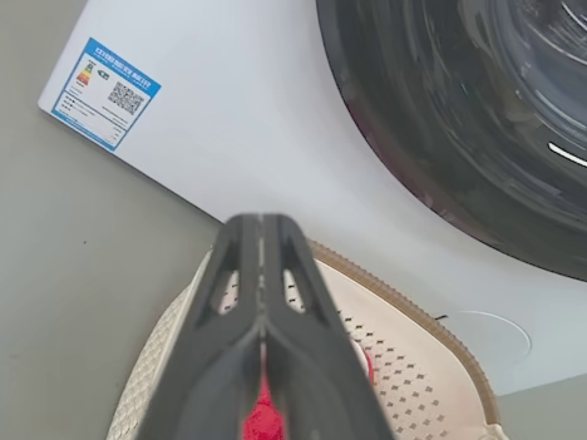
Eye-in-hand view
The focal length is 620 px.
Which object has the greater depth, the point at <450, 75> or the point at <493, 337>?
the point at <493, 337>
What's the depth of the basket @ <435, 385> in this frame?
0.559 m
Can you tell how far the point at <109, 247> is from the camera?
0.553 m
